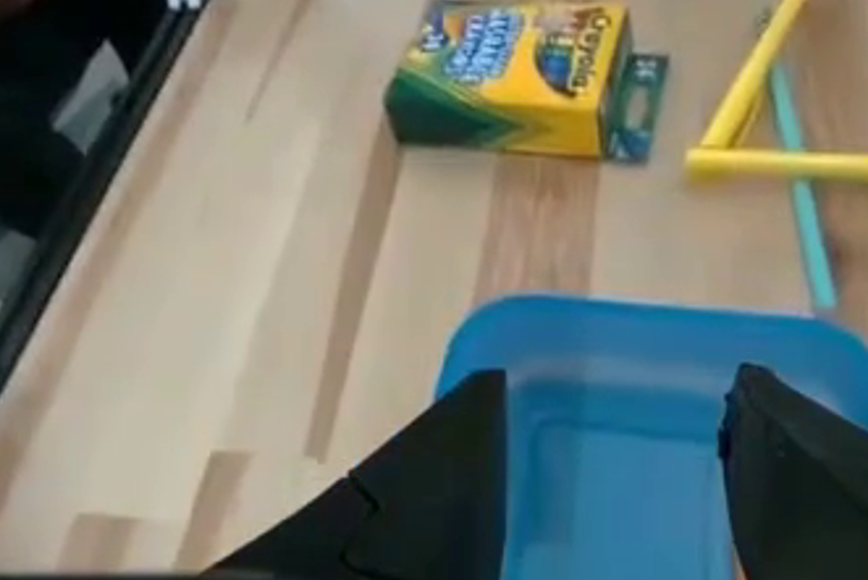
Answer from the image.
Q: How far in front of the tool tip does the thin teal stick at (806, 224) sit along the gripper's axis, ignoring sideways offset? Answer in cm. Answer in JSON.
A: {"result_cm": 22.5}
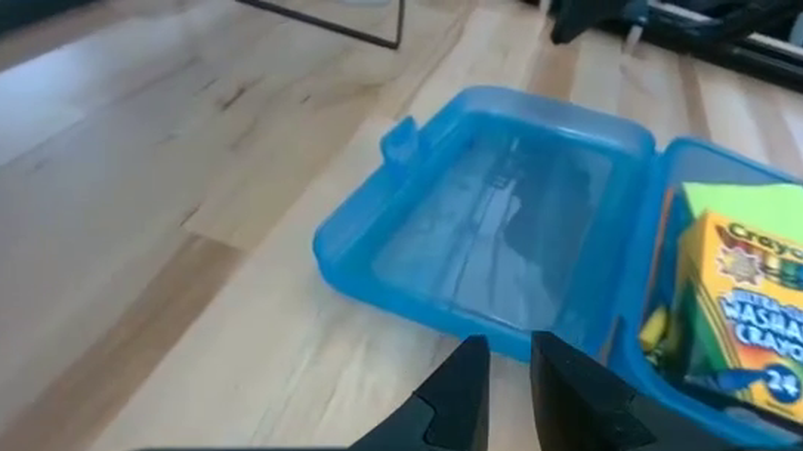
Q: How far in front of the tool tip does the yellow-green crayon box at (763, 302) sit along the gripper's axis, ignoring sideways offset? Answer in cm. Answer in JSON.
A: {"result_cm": 9.3}
